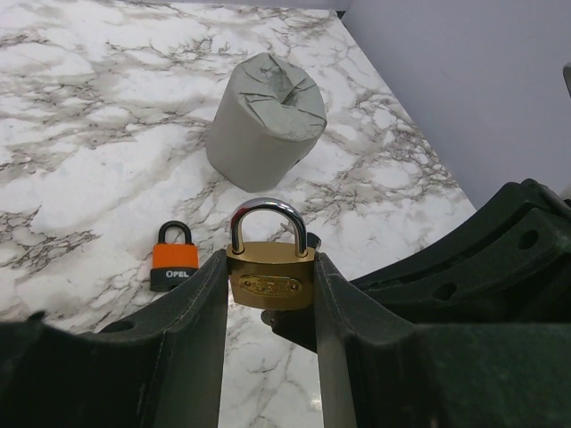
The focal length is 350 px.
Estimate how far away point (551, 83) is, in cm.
51.1
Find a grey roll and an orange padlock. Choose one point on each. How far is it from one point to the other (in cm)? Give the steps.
Grey roll: at (270, 120), depth ≈ 32.9 cm
Orange padlock: at (175, 260), depth ≈ 32.5 cm
Difference in the image plane ≈ 15.9 cm
Depth difference = 32.9 − 32.5 = 0.4 cm
Straight-line distance = √(difference in the image plane² + depth difference²) = √(15.9² + 0.4²) = 15.9 cm
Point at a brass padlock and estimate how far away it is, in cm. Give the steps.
Pixel: (270, 274)
Opposite edges: (227, 254), (314, 254)
Size in pixels = 314 − 227 = 87 px
Real size ≈ 3.6 cm
Distance from the camera = focal length × real size / size in pixels = 350 × 3.6 / 87 = 14.5 cm
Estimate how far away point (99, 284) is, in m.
0.31
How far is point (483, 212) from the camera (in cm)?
14.3
